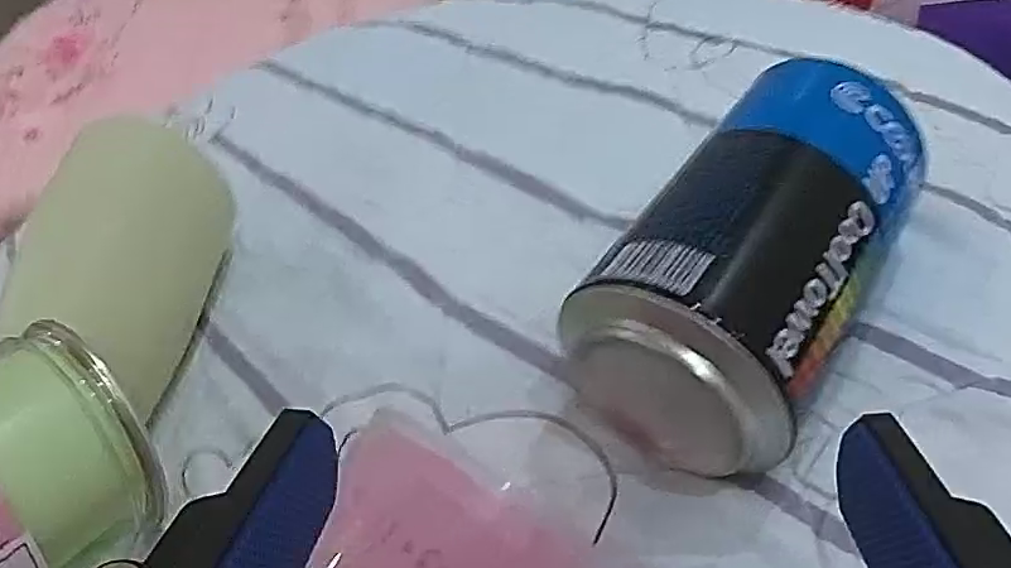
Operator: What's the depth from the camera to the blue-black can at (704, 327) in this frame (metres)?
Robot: 0.160 metres
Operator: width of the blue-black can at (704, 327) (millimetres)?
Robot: 57 millimetres
